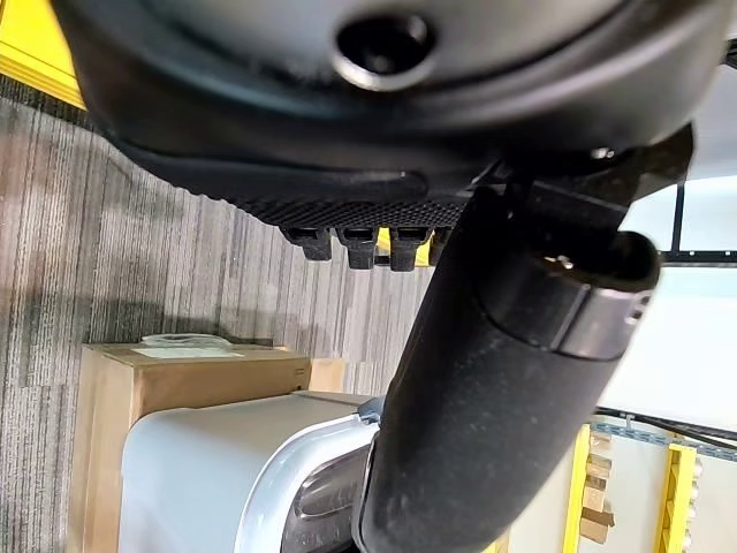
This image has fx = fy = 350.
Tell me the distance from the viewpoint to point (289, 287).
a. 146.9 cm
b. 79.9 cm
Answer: b. 79.9 cm
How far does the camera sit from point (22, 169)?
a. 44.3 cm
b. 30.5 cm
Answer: a. 44.3 cm
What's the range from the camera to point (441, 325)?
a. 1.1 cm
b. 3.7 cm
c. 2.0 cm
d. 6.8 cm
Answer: d. 6.8 cm
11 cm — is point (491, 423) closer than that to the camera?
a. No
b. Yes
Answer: b. Yes
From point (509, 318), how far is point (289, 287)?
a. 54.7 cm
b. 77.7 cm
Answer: b. 77.7 cm
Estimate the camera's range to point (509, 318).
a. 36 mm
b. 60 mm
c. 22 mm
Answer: b. 60 mm
